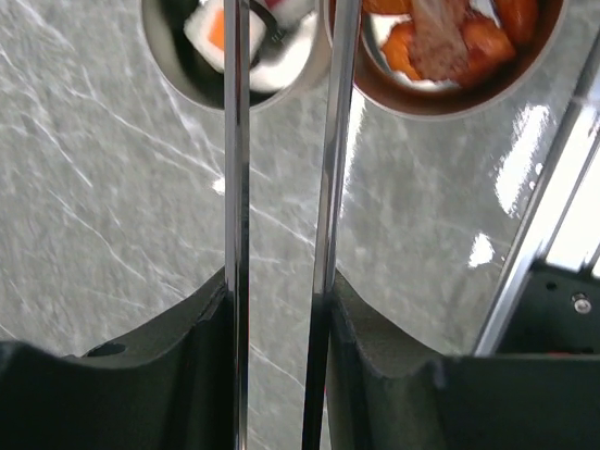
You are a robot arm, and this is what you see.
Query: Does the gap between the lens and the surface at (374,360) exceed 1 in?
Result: yes
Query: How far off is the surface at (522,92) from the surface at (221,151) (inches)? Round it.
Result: 9 in
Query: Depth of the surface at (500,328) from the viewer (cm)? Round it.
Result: 32 cm
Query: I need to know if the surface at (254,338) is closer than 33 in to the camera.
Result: yes
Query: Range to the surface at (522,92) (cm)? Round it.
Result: 26 cm
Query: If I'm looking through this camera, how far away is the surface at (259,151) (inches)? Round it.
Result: 13 in
